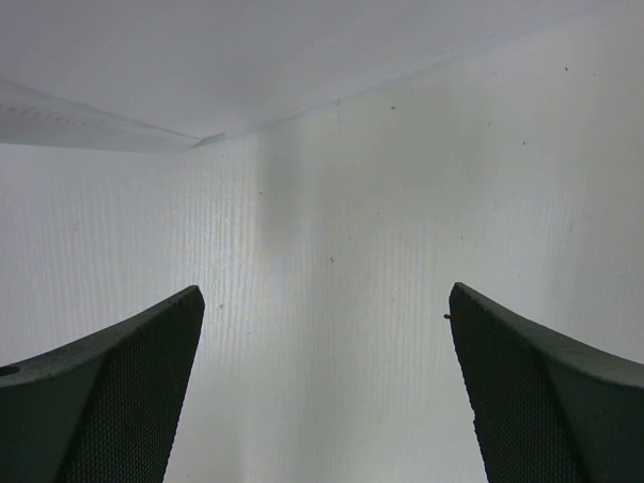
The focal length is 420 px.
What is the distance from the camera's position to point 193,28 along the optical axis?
10.32 inches

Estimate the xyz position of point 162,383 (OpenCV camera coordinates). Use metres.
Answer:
(-0.043, 0.038, 0.114)

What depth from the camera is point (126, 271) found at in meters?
0.285

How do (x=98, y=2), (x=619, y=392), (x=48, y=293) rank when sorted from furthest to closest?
(x=48, y=293) > (x=98, y=2) > (x=619, y=392)

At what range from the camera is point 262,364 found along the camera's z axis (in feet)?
0.994

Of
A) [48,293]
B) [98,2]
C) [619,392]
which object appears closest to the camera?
[619,392]

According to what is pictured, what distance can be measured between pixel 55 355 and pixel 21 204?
0.774 ft

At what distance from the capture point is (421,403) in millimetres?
318

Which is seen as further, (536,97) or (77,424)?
(536,97)

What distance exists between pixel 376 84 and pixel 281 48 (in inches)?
2.60

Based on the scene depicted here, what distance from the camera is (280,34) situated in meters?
0.267

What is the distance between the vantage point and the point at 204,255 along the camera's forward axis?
28.7 centimetres

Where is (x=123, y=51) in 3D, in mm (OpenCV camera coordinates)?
(-125, -119, 261)

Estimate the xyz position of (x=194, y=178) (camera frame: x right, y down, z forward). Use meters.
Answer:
(-0.084, -0.041, 0.278)

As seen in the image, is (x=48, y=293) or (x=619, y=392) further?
(x=48, y=293)

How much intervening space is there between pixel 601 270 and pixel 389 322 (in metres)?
0.167

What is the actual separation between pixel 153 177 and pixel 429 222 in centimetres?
19.1

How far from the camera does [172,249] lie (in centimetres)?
28.5

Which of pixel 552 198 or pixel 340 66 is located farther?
pixel 552 198

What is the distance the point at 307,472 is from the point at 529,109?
31.3 centimetres

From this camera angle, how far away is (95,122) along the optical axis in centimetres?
26.7

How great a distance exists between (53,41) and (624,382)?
1.057 ft

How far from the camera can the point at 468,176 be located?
0.291m
